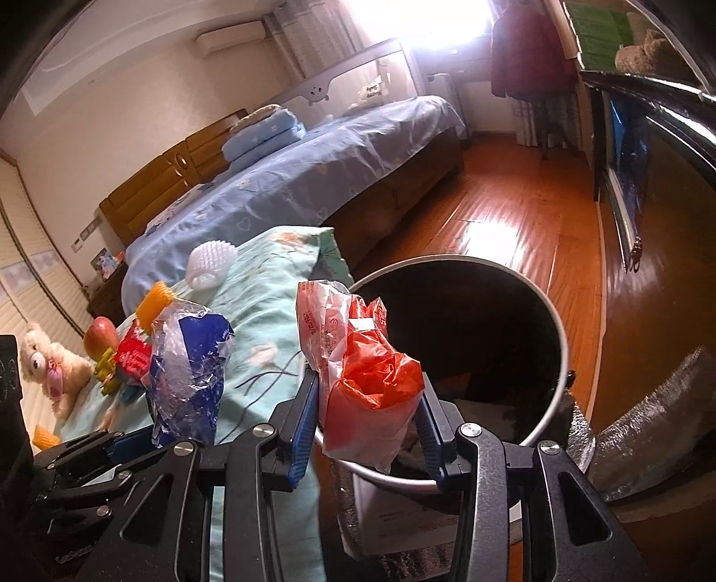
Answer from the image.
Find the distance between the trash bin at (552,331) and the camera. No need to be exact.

16 cm

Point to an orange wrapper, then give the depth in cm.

(358,372), 10 cm

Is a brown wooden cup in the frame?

No

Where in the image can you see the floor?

(515,233)

